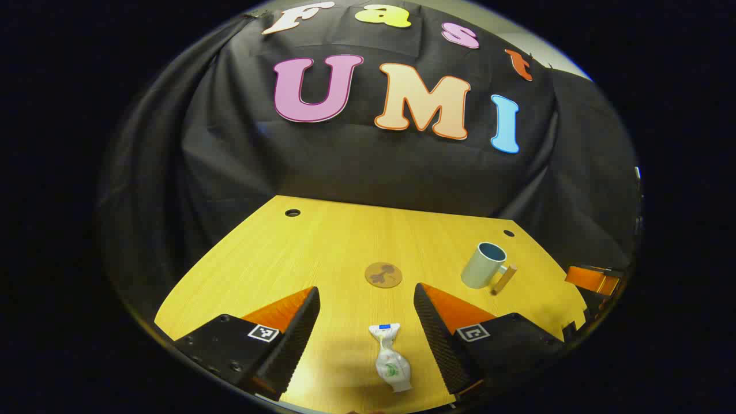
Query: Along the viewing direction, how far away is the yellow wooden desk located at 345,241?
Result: 18.3 inches
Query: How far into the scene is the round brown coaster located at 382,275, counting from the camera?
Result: 14.2 inches
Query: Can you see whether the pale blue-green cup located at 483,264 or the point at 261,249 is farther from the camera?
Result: the point at 261,249
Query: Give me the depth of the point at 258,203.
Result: 24.6 inches
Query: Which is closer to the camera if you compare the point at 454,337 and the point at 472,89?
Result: the point at 454,337
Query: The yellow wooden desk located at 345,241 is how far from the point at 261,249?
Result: 8.5 inches
